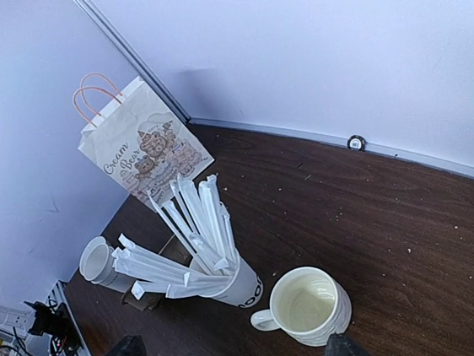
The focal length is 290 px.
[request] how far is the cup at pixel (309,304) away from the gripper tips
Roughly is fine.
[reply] 0.35 metres
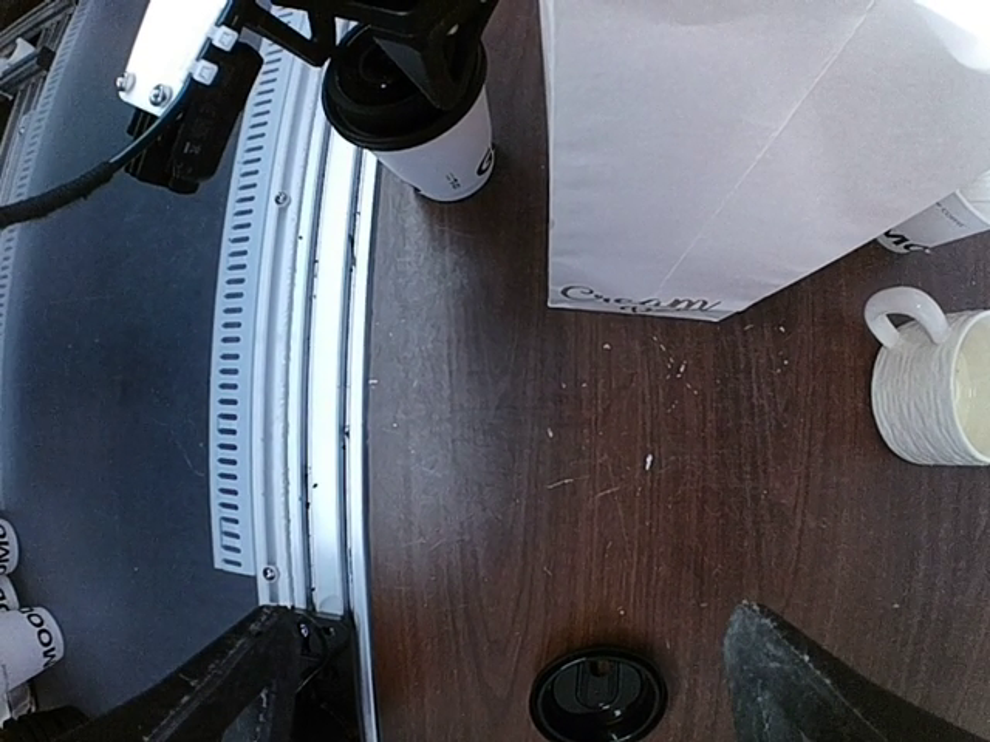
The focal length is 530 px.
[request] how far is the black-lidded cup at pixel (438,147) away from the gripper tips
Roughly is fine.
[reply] 0.23 metres
